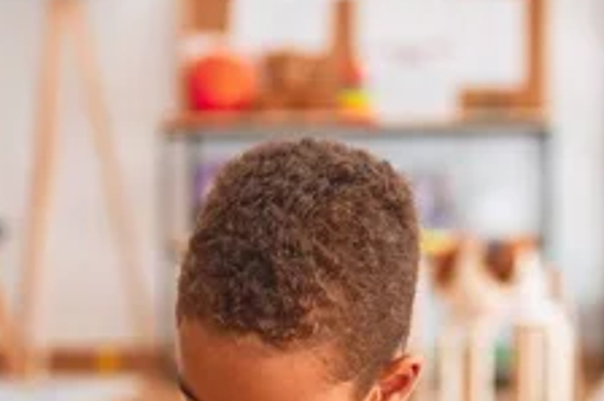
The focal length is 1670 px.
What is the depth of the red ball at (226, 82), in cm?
479.7
